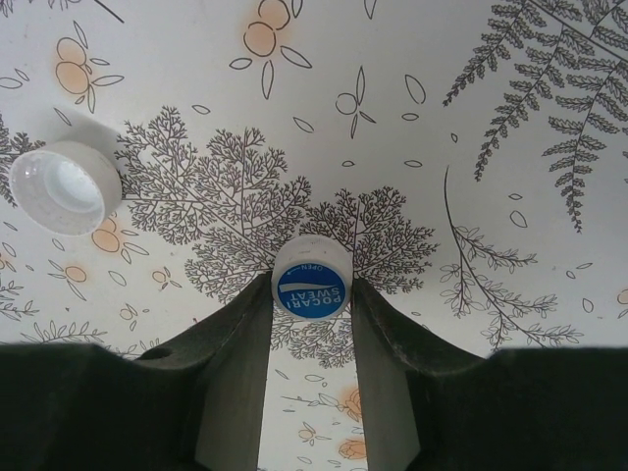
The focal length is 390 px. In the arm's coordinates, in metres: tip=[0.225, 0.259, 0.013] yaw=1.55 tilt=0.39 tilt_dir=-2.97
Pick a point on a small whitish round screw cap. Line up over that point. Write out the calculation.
Small whitish round screw cap: at (64, 183)
Going straight down, the gripper lands at: (311, 283)
Error right in the picture ≈ -0.087 m
Error up in the picture ≈ 0.040 m
Picture right, in the arm's axes = (cos(yaw), sin(yaw)) = (cos(1.55), sin(1.55)) = (0.021, 1.000)
Picture up, in the arm's axes = (-sin(yaw), cos(yaw)) = (-1.000, 0.021)
Move = error right × picture right + error up × picture up = -0.087 × (0.021, 1.000) + 0.040 × (-1.000, 0.021) = (-0.042, -0.086) m
Target = tip + move = (0.225, 0.259) + (-0.042, -0.086) = (0.183, 0.173) m
Distance to move = √((-0.042)² + (-0.086)²) = 0.096 m
Lined up already (within 0.02 m)? 0.096 ≥ 0.02, so no
